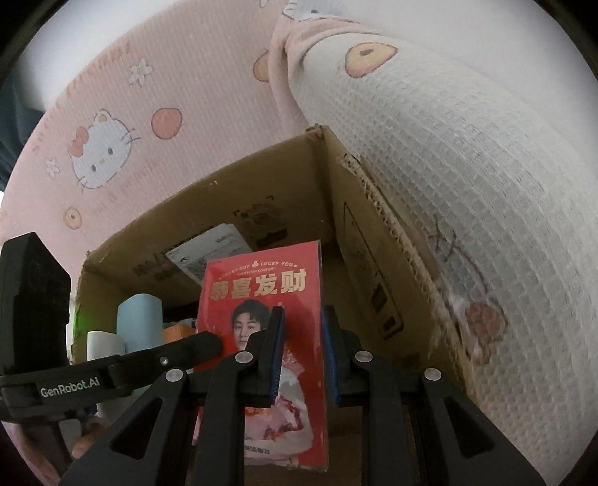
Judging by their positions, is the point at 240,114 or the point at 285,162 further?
the point at 240,114

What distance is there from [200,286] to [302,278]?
0.510 ft

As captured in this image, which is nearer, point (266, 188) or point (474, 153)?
point (474, 153)

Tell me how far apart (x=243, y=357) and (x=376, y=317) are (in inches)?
4.66

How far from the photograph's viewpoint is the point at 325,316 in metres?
0.113

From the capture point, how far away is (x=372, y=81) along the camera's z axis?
130 mm

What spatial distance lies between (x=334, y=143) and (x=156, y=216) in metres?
0.153

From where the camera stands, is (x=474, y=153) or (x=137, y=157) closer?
(x=474, y=153)

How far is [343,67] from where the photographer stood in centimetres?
15.3

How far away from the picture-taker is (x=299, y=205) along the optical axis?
0.201 m

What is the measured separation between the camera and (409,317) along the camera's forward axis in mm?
104

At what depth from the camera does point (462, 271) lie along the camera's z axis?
0.108 meters

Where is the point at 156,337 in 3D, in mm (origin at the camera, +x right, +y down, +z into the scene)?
(-137, 84, 178)

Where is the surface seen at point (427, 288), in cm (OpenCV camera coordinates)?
(5.3, 1.6, 8.4)

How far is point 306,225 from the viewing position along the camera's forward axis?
0.220m

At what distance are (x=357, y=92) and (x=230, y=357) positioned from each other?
0.197m

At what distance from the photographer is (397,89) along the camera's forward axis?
113 millimetres
